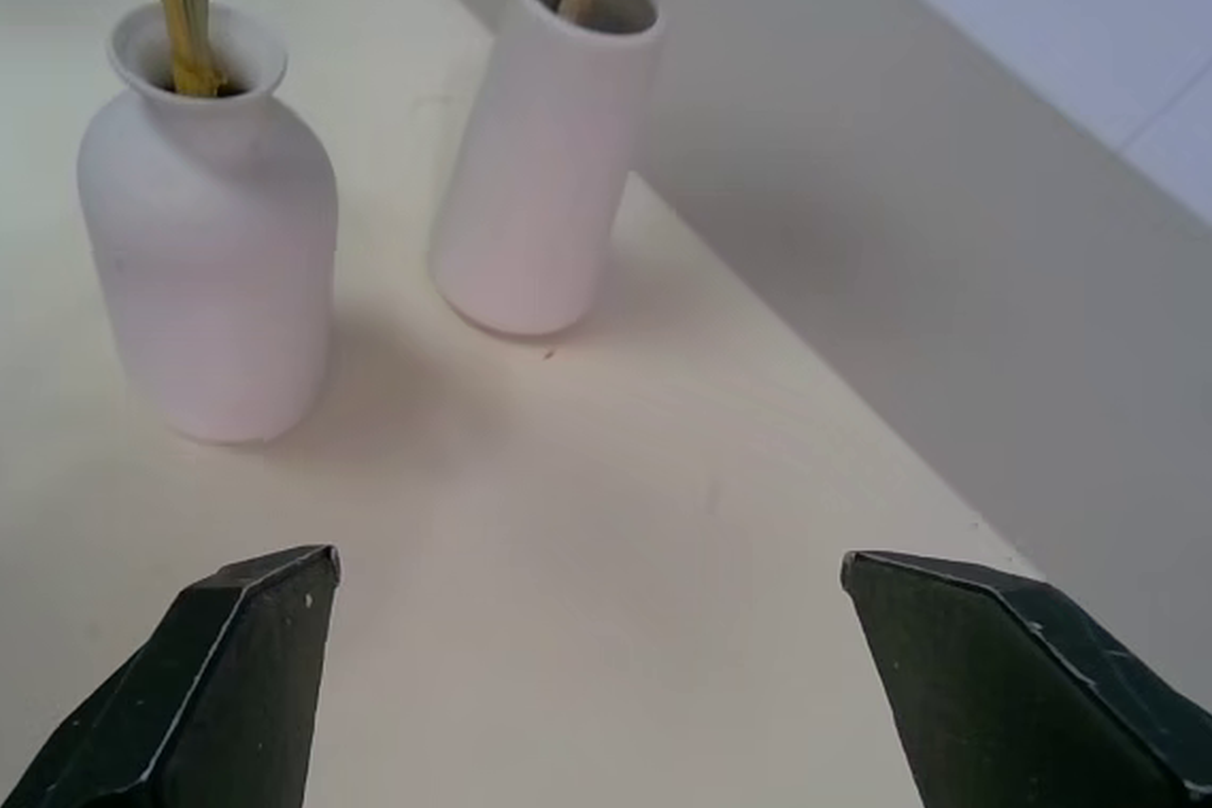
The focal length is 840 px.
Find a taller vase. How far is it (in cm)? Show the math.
Position in the image: (541, 158)
Opposite edges: (467, 129), (629, 174)
Size in the image = √((629 − 467)² + (174 − 129)²) = 168 px
Real size ≈ 7.2 cm
Depth = focal length × real size / size in the image = 840 × 7.2 / 168 = 36.0 cm
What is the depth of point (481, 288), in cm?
38.8
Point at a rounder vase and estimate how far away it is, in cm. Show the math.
Position in the image: (213, 232)
Opposite edges: (83, 211), (337, 211)
Size in the image = 337 − 83 = 254 px
Real size ≈ 7.3 cm
Depth = focal length × real size / size in the image = 840 × 7.3 / 254 = 24.1 cm
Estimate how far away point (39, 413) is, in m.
0.317
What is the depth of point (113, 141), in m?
0.234
